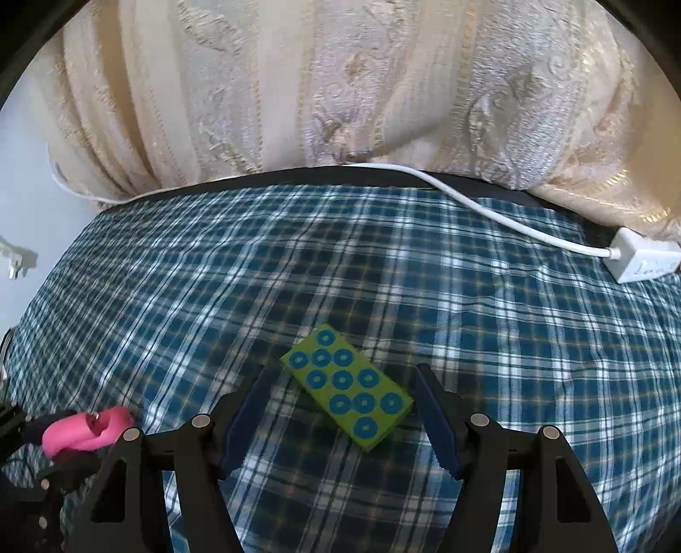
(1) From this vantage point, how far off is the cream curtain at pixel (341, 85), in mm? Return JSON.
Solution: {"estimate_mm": 190}
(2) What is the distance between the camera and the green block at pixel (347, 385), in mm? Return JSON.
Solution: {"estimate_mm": 110}
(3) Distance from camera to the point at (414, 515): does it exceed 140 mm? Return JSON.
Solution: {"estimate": false}
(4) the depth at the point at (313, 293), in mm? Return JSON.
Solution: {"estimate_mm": 166}
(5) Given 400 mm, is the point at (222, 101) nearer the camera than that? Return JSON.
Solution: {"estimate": true}
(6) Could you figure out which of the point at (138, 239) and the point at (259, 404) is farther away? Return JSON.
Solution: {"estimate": "point at (138, 239)"}
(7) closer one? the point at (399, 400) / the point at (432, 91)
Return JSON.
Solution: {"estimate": "point at (399, 400)"}
